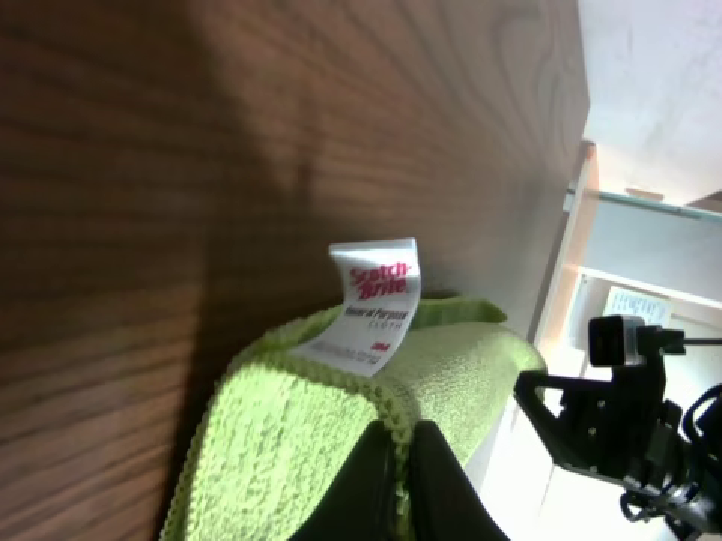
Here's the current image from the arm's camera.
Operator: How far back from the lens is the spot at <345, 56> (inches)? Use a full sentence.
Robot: Relative to the camera, the spot at <345, 56> sits at a depth of 5.3 inches.
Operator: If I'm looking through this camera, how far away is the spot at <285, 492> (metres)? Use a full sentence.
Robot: The range from the camera to the spot at <285, 492> is 0.151 metres.
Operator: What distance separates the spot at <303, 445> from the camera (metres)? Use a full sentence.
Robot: The spot at <303, 445> lies at roughly 0.151 metres from the camera.
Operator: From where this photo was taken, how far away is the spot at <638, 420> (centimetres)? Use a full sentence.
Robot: The distance from the camera to the spot at <638, 420> is 33.1 centimetres.
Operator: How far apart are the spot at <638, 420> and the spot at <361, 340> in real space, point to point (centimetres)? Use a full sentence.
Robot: distance from the spot at <638, 420> to the spot at <361, 340> is roughly 29.0 centimetres
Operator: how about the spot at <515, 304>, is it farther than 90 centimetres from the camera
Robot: No
